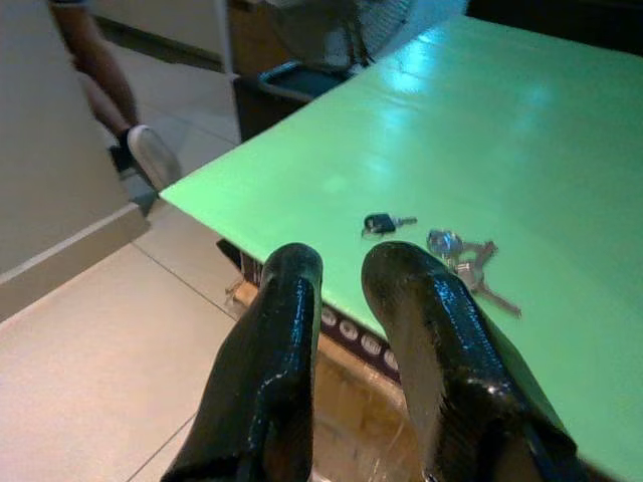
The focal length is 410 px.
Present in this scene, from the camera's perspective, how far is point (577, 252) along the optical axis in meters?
0.28

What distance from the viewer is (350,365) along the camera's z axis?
27.1cm

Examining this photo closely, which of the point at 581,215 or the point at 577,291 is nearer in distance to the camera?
the point at 577,291

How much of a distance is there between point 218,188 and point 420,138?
7.64 inches

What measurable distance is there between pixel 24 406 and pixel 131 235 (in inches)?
16.78

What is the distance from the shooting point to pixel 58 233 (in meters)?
0.91

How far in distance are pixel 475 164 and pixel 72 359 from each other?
0.85 metres

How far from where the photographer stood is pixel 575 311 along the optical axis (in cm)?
24.8

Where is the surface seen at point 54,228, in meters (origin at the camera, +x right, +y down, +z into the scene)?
(-0.598, -0.020, 0.902)

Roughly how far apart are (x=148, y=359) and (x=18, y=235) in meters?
0.39

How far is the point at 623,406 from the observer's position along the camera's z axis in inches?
8.22

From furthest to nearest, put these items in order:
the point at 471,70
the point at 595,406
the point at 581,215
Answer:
the point at 471,70 > the point at 581,215 > the point at 595,406

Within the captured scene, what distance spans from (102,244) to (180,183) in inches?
30.34

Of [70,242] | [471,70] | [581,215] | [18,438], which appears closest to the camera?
[581,215]

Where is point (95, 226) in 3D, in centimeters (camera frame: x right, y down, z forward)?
(-53.9, -2.6, 96.2)

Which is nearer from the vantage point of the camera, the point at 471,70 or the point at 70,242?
the point at 471,70

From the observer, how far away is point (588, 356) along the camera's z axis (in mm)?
227

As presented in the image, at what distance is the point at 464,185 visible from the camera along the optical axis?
33.6cm

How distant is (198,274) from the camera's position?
0.95 metres

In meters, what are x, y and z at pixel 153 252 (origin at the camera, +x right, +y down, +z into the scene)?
(-0.418, 0.037, 1.000)

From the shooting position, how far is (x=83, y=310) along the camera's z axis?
89.5 centimetres

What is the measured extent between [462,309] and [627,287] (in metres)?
0.26
